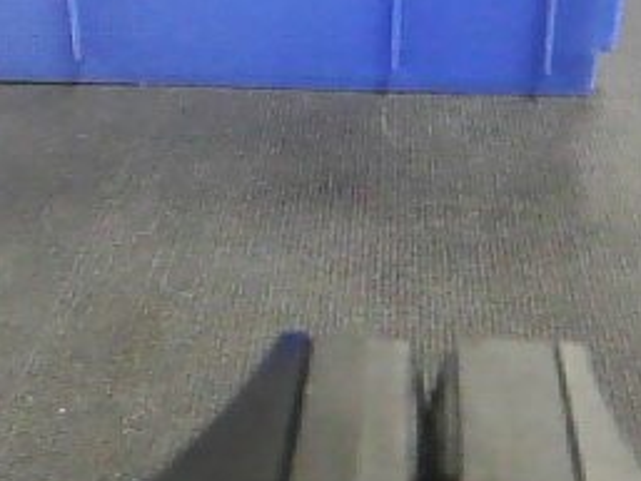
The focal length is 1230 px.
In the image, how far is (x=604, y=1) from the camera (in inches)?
20.43

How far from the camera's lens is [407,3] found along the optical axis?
513 mm

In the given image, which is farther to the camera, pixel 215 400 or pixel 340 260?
pixel 340 260

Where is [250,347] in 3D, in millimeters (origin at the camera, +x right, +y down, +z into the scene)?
(-20, 31, 365)

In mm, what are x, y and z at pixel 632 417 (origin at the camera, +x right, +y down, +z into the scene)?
(85, 48, 335)

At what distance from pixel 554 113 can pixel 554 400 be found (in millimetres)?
430

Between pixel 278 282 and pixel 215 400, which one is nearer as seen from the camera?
pixel 215 400

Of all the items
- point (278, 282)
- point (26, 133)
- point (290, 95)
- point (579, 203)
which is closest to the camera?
point (278, 282)

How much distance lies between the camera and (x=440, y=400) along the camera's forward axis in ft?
0.34

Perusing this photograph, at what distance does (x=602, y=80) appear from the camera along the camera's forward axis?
55.5cm

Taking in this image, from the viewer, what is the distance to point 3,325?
0.38m

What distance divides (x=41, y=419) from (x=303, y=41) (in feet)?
0.79

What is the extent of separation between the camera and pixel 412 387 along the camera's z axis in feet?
0.35

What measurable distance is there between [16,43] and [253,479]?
0.47 meters

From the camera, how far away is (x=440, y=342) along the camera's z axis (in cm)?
36.7

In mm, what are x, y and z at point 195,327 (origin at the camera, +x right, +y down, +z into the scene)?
(-37, 26, 374)

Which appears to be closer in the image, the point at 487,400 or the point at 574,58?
the point at 487,400

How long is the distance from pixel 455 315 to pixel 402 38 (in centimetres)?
17.9

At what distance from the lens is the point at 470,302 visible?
38.7 cm

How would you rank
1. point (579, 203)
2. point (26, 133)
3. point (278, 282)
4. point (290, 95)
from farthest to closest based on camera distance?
point (290, 95) → point (26, 133) → point (579, 203) → point (278, 282)

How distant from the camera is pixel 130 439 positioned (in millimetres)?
328

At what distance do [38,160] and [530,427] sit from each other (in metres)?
0.40

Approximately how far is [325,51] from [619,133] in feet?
0.43
